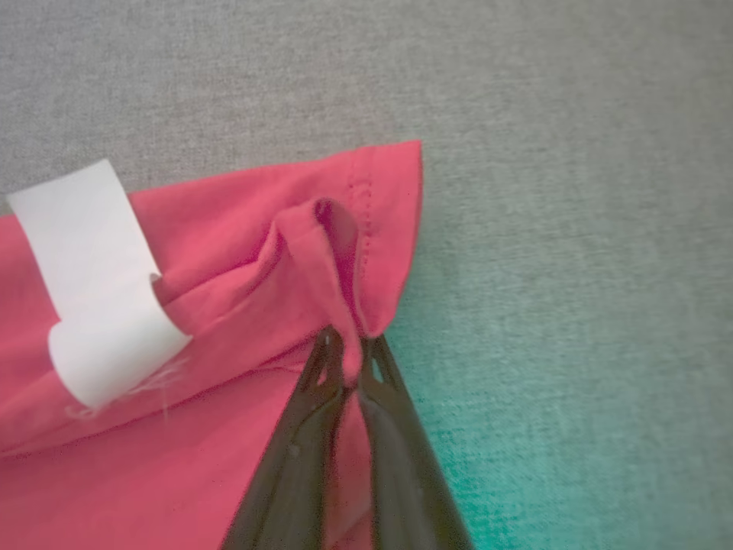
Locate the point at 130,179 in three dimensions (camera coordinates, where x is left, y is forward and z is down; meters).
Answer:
(0.075, 0.117, -0.030)

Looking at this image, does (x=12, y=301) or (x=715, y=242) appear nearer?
(x=12, y=301)

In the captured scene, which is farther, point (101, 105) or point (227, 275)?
point (101, 105)

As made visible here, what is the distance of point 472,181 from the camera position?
0.122 meters

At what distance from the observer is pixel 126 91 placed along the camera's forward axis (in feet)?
0.417

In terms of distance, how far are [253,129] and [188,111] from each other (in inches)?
0.91

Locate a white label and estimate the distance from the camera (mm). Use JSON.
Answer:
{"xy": [92, 283], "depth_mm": 88}

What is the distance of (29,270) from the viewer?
3.52 inches

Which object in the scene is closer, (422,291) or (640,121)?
(422,291)

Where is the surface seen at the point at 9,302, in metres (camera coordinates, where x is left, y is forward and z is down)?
(0.091, 0.088, 0.007)

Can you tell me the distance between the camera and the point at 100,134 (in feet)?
0.399

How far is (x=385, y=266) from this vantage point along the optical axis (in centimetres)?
9.3

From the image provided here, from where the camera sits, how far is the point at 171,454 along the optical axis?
88 mm

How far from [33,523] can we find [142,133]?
116mm

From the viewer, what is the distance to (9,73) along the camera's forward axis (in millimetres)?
129

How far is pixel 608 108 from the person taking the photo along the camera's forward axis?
13.3 cm

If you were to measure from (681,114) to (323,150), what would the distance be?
122 mm

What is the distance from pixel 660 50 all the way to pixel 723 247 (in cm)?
7.6
